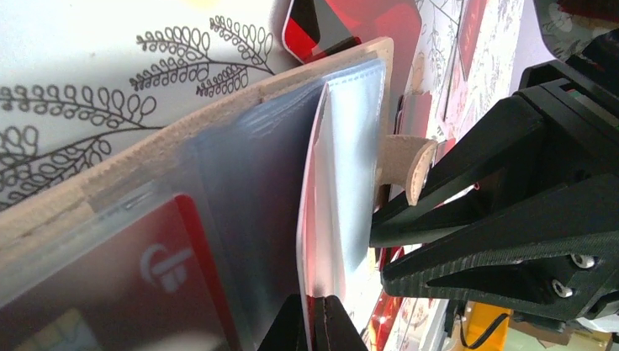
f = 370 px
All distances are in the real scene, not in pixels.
1. Say how far point (15,348) is from point (613,236). Answer in a sentence.
From point (15,348) to point (613,236) it is 13.7 cm.
2. How far does point (613,236) lie from the point of view of this shot? Answer in a sentence.
Along the camera's viewing axis, point (613,236) is 10.4 cm out.
3. Is point (575,67) or is point (367,124) the farther one from the camera? Answer in a sentence.
Of the two, point (575,67) and point (367,124), the farther is point (575,67).
4. How far does the camera sit from point (339,205)? Answer in a sentence.
The scene depth at point (339,205) is 11.2 cm.
